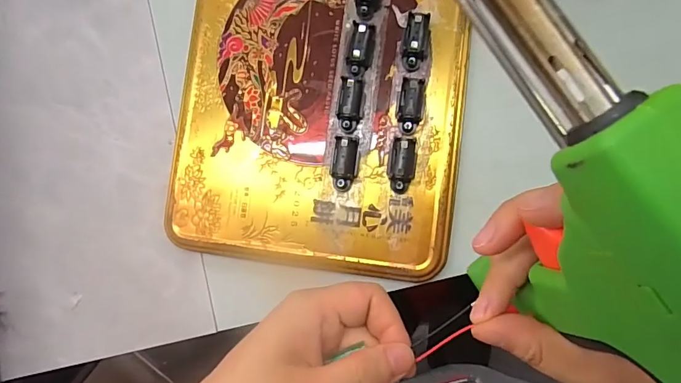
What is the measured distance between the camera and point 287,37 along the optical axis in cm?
30.6

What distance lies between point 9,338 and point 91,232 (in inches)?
4.04

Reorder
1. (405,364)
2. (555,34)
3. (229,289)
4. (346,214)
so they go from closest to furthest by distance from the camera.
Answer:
1. (555,34)
2. (405,364)
3. (346,214)
4. (229,289)

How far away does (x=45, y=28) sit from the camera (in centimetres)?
34.7

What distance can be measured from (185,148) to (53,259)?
0.14m

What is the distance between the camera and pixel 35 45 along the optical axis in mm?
346

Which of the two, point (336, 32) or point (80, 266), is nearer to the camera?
point (336, 32)

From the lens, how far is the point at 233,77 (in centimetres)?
30.8

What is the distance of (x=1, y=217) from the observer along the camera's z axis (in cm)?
34.2

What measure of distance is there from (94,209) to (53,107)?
86mm

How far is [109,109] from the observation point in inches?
13.24

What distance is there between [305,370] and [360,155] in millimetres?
151

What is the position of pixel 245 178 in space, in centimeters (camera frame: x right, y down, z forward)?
(-6.5, -0.9, 30.2)

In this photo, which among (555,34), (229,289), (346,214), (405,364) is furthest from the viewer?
(229,289)

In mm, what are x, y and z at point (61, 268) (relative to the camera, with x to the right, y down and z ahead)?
(-212, 58, 333)

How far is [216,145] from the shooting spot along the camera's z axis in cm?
30.6

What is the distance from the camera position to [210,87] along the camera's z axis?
31.2 cm

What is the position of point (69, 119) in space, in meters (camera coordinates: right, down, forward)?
(-0.208, -0.055, 0.337)

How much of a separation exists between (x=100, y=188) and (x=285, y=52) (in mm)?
173

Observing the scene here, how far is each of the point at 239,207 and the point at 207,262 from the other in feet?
0.17

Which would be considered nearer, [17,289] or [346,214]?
[346,214]

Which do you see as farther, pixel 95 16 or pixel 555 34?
pixel 95 16
